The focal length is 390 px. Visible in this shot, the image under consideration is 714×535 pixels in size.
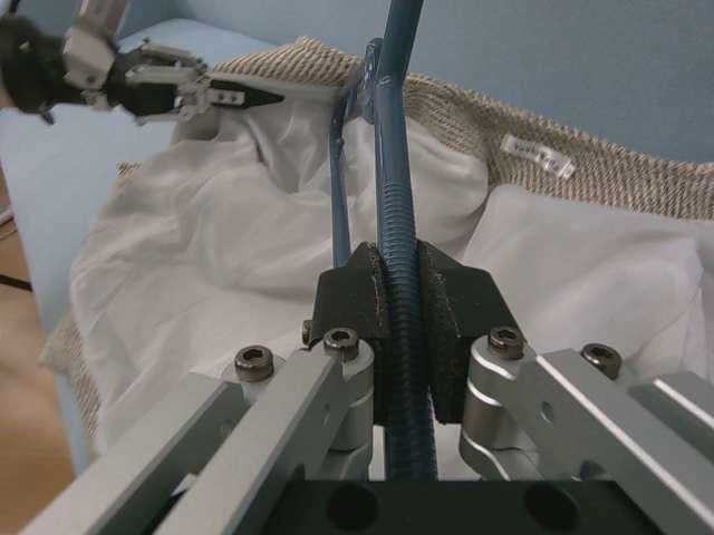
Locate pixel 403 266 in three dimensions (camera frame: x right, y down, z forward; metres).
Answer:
(0.016, 0.005, 0.128)

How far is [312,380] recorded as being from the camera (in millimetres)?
72

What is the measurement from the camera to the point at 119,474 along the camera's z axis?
2.26 inches

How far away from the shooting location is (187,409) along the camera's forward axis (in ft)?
0.23

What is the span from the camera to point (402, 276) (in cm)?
12.6

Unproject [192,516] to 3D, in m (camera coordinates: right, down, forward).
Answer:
(-0.021, 0.034, 0.049)

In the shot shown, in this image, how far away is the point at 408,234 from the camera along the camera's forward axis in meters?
0.13

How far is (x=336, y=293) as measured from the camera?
108 millimetres

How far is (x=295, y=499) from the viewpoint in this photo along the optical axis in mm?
56

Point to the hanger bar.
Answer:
(398, 280)

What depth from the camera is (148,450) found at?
61 millimetres

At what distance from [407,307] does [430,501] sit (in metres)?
0.07
